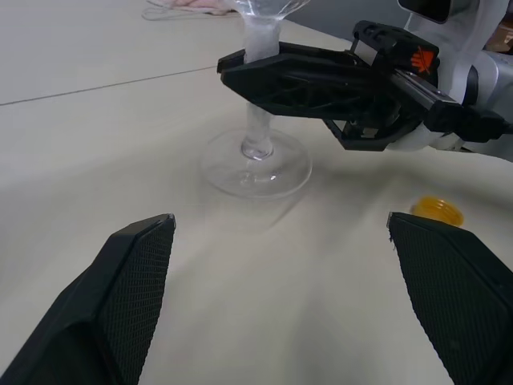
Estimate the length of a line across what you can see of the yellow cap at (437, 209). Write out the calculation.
True span ~ 3.6 cm
Edges: (417, 204), (463, 216)
Span in the image = sqrt((463 - 417)**2 + (216 - 204)**2) = 48 px
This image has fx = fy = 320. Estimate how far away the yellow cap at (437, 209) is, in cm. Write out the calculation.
Distance = focal length * true span / span in the image = 320 * 3.6 / 48 = 24.0 cm
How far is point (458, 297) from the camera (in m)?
0.070
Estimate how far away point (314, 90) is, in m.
0.156
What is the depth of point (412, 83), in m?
0.151
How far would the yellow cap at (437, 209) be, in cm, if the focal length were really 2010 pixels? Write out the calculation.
Distance = focal length * true span / span in the image = 2010 * 3.6 / 48 = 150.8 cm
